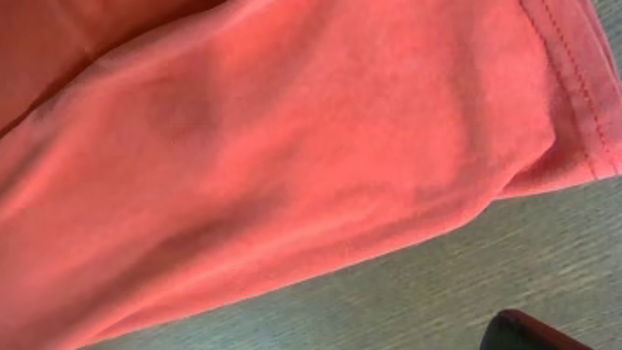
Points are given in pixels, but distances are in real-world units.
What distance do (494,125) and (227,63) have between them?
11.0 centimetres

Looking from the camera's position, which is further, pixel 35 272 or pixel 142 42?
pixel 35 272

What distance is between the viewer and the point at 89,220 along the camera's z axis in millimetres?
287

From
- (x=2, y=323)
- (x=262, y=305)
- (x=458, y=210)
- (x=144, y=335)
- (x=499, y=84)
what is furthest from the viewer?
(x=2, y=323)

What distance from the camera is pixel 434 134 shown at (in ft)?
0.761

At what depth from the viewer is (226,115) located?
0.248 metres

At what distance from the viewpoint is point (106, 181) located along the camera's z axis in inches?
10.83

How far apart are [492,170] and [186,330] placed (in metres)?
0.170

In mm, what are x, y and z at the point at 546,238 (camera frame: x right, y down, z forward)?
(90, 24, 237)

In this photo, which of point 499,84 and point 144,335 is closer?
point 499,84

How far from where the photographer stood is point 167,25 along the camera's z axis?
0.802 feet

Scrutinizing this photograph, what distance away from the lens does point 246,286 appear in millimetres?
277

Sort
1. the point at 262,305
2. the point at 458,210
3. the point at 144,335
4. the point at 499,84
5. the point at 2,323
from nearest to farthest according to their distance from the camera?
the point at 499,84, the point at 458,210, the point at 262,305, the point at 144,335, the point at 2,323

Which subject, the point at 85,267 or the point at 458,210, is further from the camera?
the point at 85,267

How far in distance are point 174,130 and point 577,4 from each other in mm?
168

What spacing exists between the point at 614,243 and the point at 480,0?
0.104 m

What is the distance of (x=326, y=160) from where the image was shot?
24.5 centimetres

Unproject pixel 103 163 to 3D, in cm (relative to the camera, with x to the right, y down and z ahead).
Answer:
(-10.5, -0.5, 27.2)

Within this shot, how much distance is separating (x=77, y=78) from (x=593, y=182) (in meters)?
0.227

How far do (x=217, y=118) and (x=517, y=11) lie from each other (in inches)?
4.96

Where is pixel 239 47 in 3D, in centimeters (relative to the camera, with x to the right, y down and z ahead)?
(-3.1, -5.5, 23.8)

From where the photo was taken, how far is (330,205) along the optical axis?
25.2cm

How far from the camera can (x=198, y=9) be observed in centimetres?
23.9
